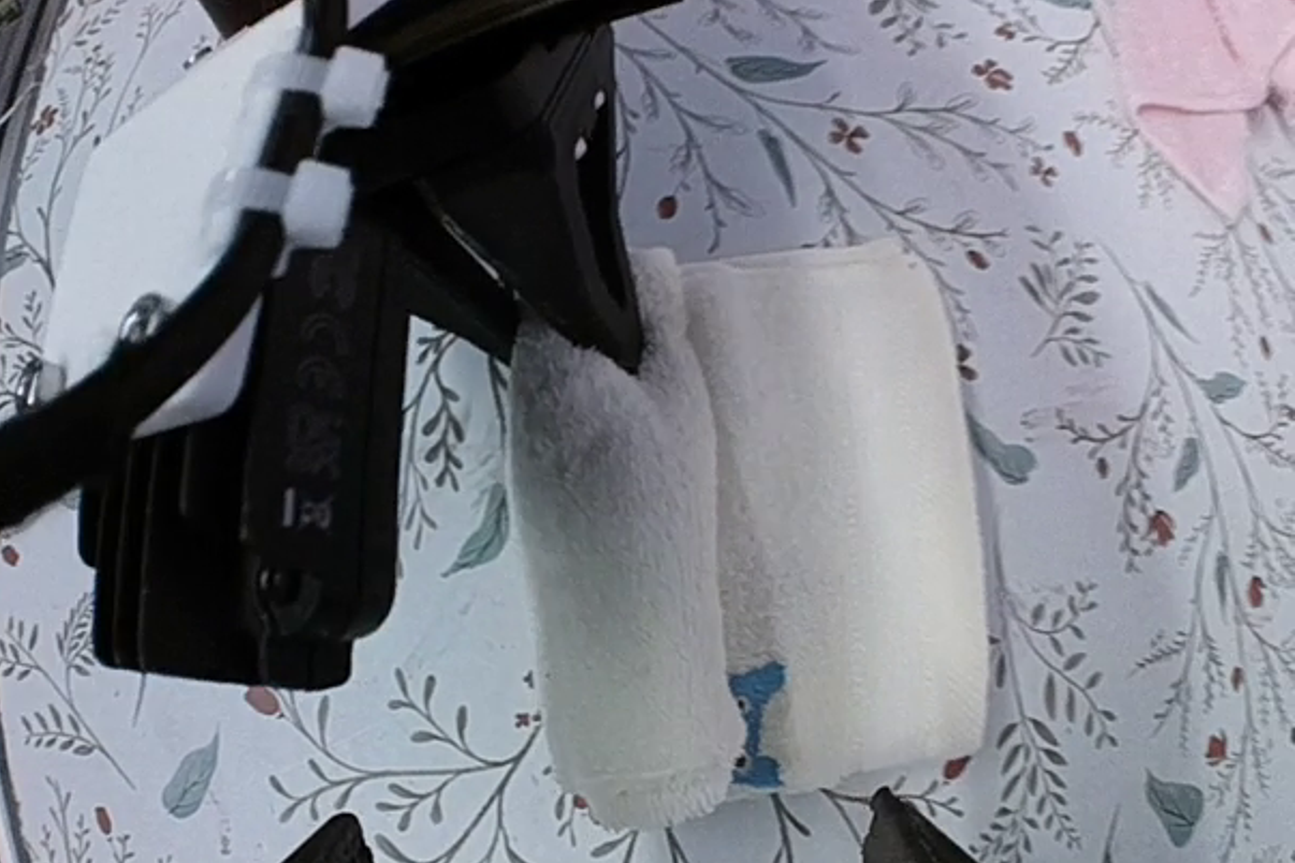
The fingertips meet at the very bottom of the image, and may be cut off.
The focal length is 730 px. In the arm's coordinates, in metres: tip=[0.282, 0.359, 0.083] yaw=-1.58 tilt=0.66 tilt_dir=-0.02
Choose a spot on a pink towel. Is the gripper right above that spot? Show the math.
Pink towel: pixel (1173, 41)
Going straight down, the gripper lands at: (620, 800)
Offset right in the image ≈ 0.262 m
Offset up in the image ≈ 0.264 m
Image right, in the arm's axes = (cos(yaw), sin(yaw)) = (cos(-1.58), sin(-1.58)) = (-0.009, -1.000)
Image up, in the arm's axes = (-sin(yaw), cos(yaw)) = (1.000, -0.009)
Move = offset right × image right + offset up × image up = 0.262 × (-0.009, -1.000) + 0.264 × (1.000, -0.009) = (0.262, -0.264) m
New position = tip + move = (0.282, 0.359) + (0.262, -0.264) = (0.544, 0.095) m
Length of the move = √(0.262² + (-0.264)²) = 0.372 m
Lined up (within 0.02 m)? 0.372 ≥ 0.02, so no
